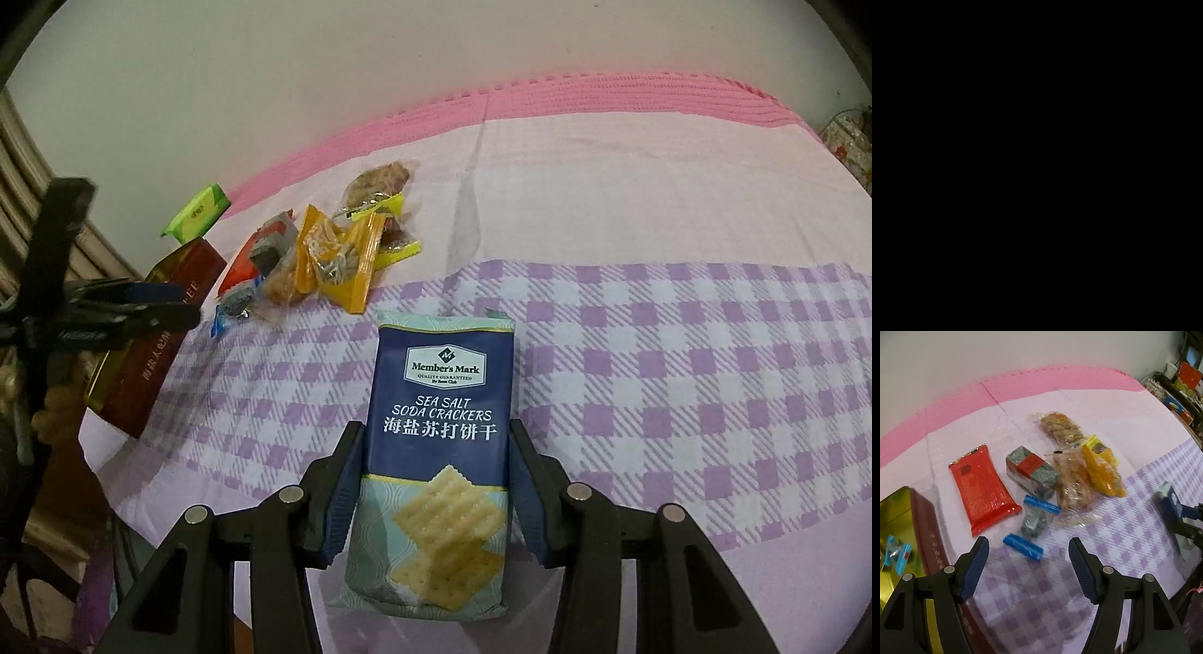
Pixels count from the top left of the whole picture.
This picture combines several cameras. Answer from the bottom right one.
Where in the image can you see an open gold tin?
[891,510]

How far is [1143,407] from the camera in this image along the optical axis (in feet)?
1.086

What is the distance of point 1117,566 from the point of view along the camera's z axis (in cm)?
14.9

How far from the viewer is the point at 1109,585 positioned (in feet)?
0.199

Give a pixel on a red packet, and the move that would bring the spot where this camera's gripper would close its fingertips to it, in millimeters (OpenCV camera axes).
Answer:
(983,487), offset (-56, -46, 40)

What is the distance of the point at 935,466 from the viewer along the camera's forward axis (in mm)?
189

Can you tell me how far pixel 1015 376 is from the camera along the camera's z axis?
327mm

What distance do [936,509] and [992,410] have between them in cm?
20.5

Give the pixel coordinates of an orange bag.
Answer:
[1102,470]

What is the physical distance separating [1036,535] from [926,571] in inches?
4.60

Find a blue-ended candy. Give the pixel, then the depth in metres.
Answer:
[1034, 525], 0.155 metres

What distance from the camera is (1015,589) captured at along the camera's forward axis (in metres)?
0.133

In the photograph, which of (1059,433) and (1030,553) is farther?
(1059,433)

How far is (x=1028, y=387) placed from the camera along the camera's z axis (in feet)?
0.980

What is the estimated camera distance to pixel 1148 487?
0.200 metres

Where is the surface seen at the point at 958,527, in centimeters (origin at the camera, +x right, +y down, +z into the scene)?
(-9.6, 4.0, 15.5)

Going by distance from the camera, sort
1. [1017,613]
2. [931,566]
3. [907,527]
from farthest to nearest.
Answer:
[907,527]
[1017,613]
[931,566]

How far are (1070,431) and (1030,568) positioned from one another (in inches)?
7.25

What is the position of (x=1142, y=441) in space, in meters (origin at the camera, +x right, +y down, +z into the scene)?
(0.210, -0.106, 0.251)

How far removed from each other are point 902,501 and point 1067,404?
1.076 ft

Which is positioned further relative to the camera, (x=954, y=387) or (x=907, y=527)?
(x=954, y=387)

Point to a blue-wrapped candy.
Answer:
(897, 553)
